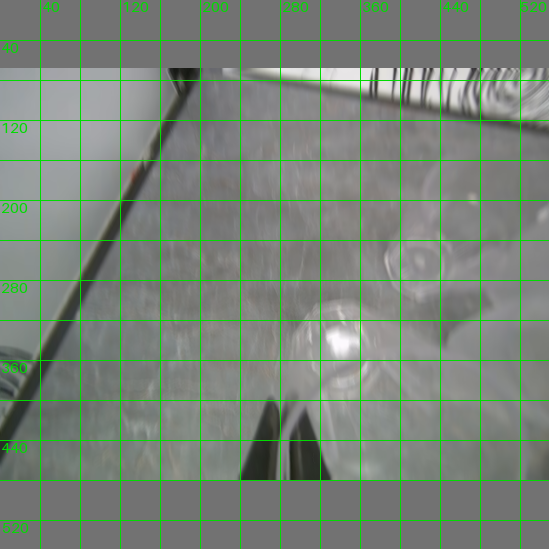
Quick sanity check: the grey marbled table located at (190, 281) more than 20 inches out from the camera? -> no
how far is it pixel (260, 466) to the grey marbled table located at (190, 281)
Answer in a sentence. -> The 3D distance between pixel (260, 466) and the grey marbled table located at (190, 281) comes to 7.7 inches.
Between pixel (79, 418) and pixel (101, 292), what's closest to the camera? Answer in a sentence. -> Looking at pixel (79, 418) and pixel (101, 292), what sits nearer the lens is pixel (79, 418).
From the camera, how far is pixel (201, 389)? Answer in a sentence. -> The camera is separated from pixel (201, 389) by 8.1 inches.
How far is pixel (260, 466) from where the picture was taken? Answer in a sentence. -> The range from the camera to pixel (260, 466) is 2.4 inches.
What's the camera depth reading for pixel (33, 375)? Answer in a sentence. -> Pixel (33, 375) sits 8.9 inches from the camera.
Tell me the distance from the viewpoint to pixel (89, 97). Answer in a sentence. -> Measured from the camera, pixel (89, 97) is 10.5 inches away.
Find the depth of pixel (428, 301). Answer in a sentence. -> In camera coordinates, pixel (428, 301) has a depth of 8.1 inches.
